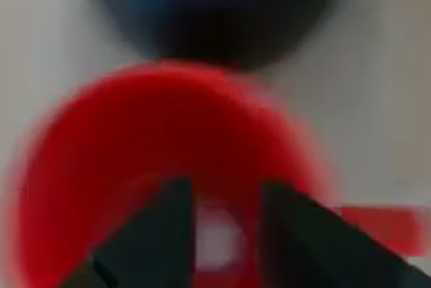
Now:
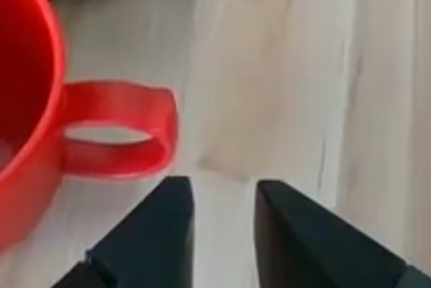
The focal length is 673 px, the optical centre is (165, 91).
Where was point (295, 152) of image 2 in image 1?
out of view
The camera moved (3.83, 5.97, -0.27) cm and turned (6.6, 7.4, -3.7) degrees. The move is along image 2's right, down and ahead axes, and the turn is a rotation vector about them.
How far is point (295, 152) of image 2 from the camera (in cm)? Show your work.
Same point in image 1: out of view, so can't triangulate
Estimated depth ~ 43.0 cm
